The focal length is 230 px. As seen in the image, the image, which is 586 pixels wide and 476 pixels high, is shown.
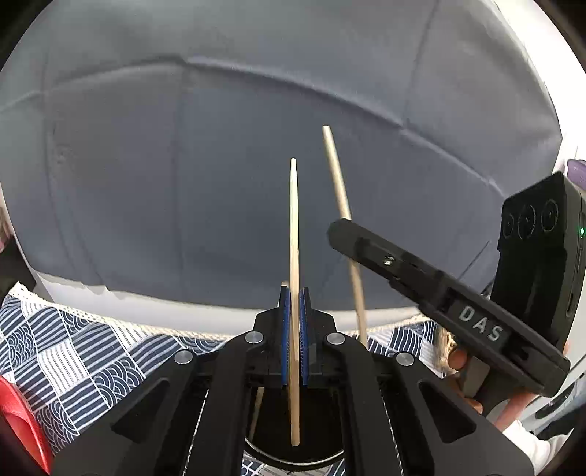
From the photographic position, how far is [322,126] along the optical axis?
18.2cm

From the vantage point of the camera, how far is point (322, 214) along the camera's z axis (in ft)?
0.795

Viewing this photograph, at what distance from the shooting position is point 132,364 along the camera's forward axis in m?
0.203

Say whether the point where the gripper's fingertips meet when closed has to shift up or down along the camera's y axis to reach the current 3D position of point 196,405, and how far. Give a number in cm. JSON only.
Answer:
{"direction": "down", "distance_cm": 2.2}

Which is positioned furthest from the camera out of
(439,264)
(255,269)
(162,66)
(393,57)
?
(439,264)

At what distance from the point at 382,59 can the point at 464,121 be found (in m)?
0.136

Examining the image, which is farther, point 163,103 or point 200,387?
point 163,103

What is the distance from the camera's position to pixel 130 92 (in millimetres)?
126

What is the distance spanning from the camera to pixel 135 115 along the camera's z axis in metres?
0.141

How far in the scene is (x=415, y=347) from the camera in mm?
360

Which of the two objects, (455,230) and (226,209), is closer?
(226,209)

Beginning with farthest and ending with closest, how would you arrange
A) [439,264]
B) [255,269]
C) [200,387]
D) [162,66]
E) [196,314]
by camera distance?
[439,264] > [196,314] > [255,269] > [162,66] > [200,387]

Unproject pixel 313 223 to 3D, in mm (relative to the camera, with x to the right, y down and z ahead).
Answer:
(23, -16, 248)

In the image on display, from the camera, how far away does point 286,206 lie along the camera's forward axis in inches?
8.99

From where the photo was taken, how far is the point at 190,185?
196mm

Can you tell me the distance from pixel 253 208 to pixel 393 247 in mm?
152

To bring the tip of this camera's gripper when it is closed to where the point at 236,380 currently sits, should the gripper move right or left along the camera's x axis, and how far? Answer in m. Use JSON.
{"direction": "left", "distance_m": 0.017}

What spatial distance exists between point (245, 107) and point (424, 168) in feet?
0.671

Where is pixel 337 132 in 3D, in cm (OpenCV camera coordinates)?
(4.1, -9.7, 18.7)

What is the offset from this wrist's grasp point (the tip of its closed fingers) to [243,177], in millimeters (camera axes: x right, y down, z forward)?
(-45, -92, 70)

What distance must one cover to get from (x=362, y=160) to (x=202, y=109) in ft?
0.516

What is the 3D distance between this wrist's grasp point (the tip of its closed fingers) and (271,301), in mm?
208

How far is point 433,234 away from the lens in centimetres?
29.5

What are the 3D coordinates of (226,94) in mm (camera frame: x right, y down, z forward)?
(-54, -118, 151)

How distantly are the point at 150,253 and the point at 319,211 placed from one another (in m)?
0.209

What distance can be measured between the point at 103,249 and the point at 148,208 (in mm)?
110

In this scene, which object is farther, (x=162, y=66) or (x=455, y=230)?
(x=455, y=230)
